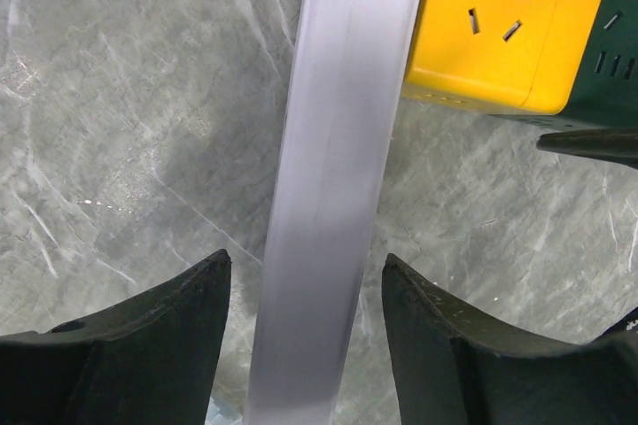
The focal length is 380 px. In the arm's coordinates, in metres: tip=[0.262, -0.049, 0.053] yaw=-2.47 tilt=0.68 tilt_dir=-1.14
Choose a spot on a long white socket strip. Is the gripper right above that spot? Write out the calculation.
Long white socket strip: at (353, 31)
Going straight down, the gripper lands at: (306, 259)
Offset right in the picture ~ 0.007 m
Offset up in the picture ~ 0.075 m
Picture right, in the arm's axes = (cos(yaw), sin(yaw)) = (cos(-2.47), sin(-2.47)) = (-0.783, -0.622)
Picture up, in the arm's axes = (-sin(yaw), cos(yaw)) = (0.622, -0.783)
Move = offset right * picture right + offset up * picture up = 0.007 * (-0.783, -0.622) + 0.075 * (0.622, -0.783) = (0.041, -0.063) m
Target = tip + move = (0.262, -0.049) + (0.041, -0.063) = (0.303, -0.112) m
Distance to move = sqrt(0.041**2 + (-0.063)**2) = 0.075 m
Lined up (within 0.02 m)? 0.075 >= 0.02, so no
